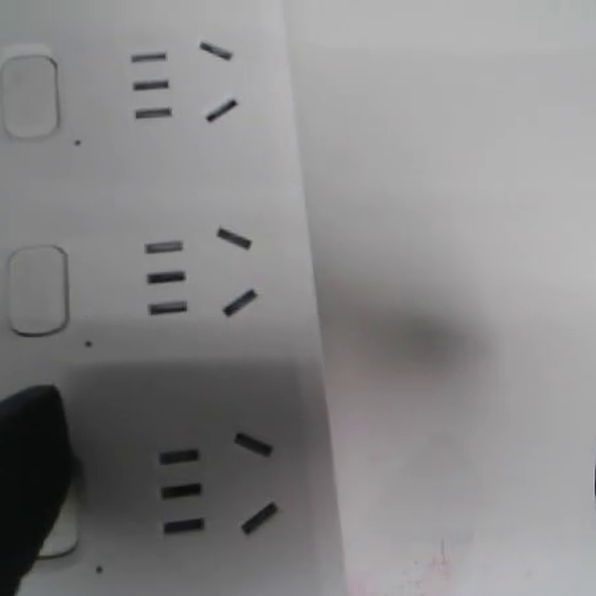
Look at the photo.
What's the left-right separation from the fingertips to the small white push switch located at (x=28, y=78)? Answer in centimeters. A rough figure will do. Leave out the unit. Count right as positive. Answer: -6
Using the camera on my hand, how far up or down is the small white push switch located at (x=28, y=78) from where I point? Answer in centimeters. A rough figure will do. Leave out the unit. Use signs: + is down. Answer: -7
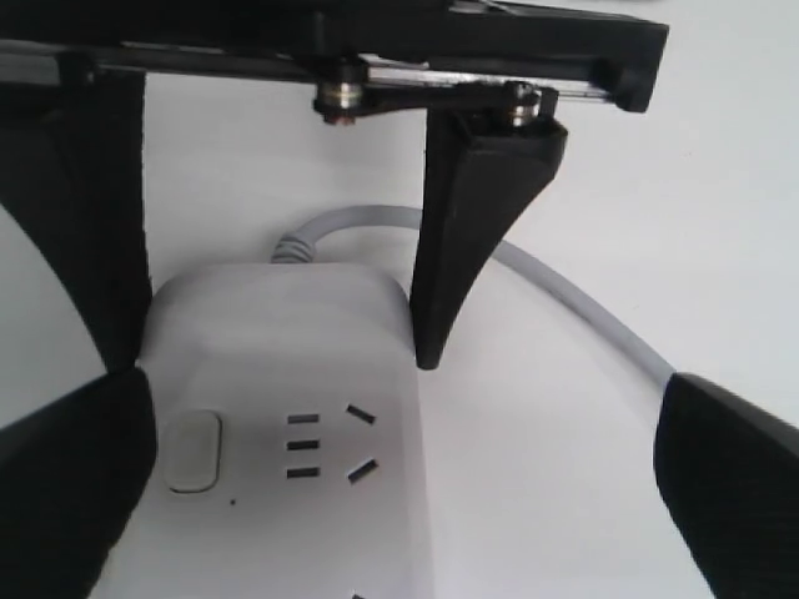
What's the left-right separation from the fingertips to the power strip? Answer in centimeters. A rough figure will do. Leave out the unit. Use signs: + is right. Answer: -3
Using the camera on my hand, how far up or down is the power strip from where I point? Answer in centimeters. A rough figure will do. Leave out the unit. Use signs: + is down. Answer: 3
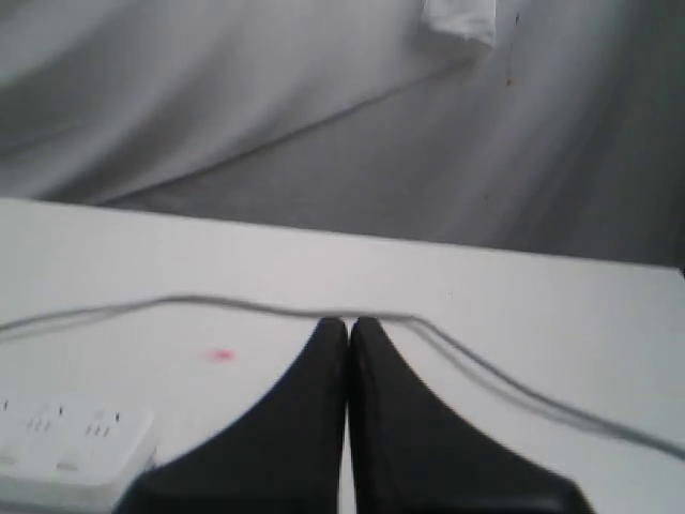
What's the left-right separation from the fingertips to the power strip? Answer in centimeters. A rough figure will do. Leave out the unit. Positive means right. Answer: -17
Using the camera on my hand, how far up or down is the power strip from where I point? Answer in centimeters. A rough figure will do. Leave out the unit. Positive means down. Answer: 18
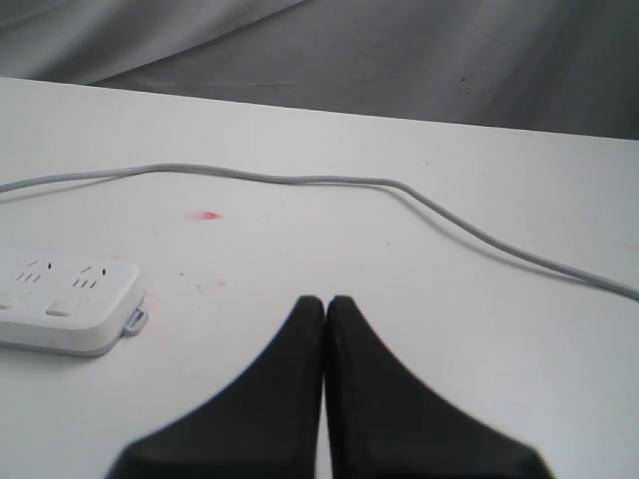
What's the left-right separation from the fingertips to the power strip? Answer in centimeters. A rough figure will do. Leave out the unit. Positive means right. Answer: -17
